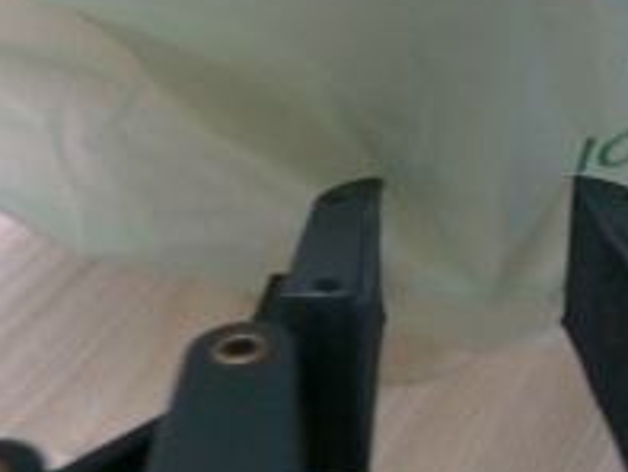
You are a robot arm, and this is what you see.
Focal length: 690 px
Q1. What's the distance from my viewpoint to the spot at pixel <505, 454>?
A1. About 7.0 inches.

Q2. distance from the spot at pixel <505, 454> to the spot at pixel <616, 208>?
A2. Straight line: 4.2 inches.

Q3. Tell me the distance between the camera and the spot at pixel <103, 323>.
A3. Looks like 8.1 inches.

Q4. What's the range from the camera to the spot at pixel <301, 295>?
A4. About 3.0 inches.

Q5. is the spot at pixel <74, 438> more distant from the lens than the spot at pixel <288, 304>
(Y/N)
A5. Y

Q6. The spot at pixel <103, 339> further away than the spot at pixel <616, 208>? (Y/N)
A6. Y

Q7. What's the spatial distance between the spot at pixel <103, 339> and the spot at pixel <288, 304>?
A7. Somewhere around 5.6 inches.

